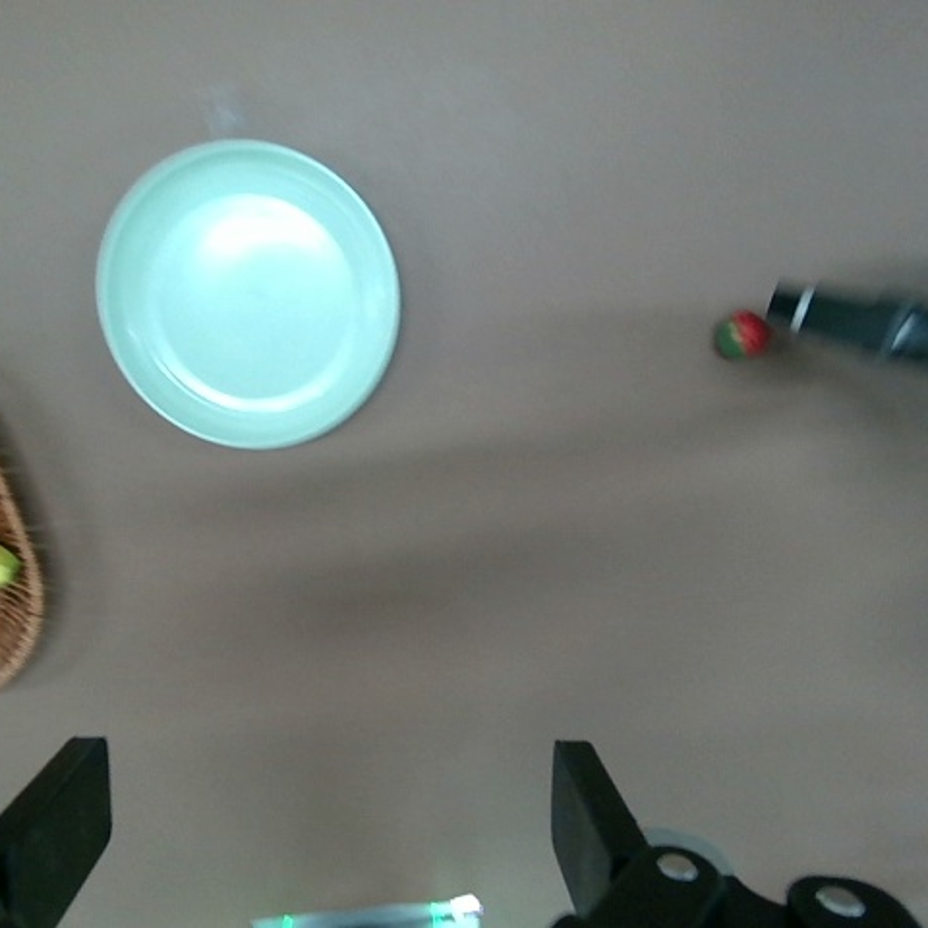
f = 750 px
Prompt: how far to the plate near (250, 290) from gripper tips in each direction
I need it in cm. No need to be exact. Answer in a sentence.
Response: The move is 8cm left, 16cm up and 36cm forward.

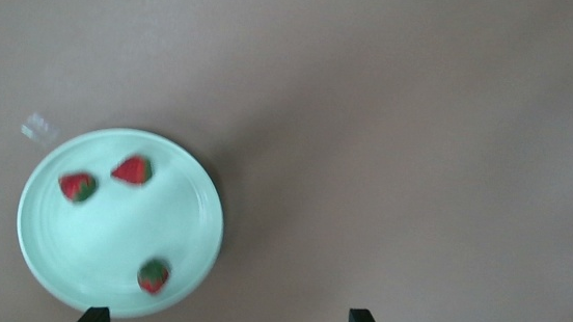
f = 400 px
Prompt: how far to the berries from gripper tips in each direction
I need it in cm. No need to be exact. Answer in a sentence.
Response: The move is 16cm left, 2cm up and 23cm forward.

